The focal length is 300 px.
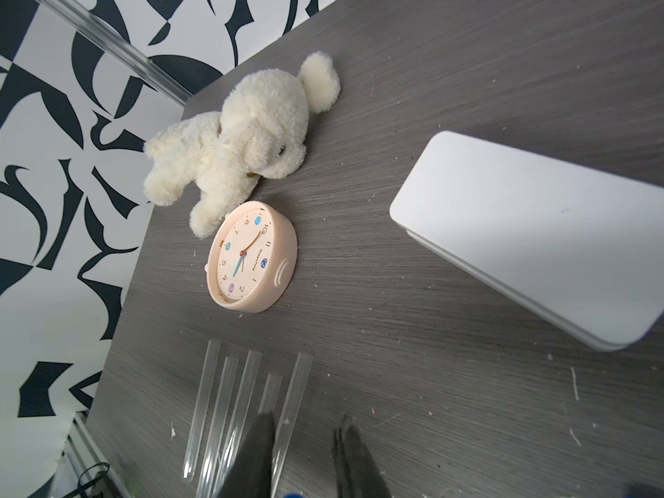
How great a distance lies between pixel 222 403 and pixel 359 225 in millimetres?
247

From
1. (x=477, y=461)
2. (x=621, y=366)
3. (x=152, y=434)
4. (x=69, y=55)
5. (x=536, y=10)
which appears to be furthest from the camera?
(x=69, y=55)

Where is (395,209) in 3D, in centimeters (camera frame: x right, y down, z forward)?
(4.4, -2.6, 21.5)

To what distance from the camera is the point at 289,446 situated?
28.0 cm

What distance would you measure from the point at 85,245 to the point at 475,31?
2.399 feet

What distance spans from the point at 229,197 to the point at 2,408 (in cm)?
57.3

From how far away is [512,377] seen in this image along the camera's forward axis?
0.647ft

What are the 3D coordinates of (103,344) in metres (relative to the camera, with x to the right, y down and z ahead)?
(-0.494, 0.191, 0.608)

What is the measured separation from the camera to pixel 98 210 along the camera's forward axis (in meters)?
0.606

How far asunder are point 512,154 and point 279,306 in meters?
0.251

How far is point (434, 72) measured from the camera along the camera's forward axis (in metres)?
0.306

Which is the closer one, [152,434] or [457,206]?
[457,206]

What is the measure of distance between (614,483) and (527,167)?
16.0 centimetres

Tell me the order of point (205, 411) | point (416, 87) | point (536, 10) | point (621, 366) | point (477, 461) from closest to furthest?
point (621, 366)
point (477, 461)
point (536, 10)
point (416, 87)
point (205, 411)

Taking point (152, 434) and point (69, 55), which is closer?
point (152, 434)

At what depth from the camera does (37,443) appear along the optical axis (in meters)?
0.525

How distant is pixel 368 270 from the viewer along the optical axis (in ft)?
0.925

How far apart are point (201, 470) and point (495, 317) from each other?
1.112ft

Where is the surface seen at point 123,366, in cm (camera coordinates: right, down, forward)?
(-38.8, 20.3, 52.6)

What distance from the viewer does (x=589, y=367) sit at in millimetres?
178

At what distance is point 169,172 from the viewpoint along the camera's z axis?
36.2cm

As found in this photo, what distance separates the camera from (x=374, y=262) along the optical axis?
280mm

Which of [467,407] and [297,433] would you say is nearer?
[467,407]
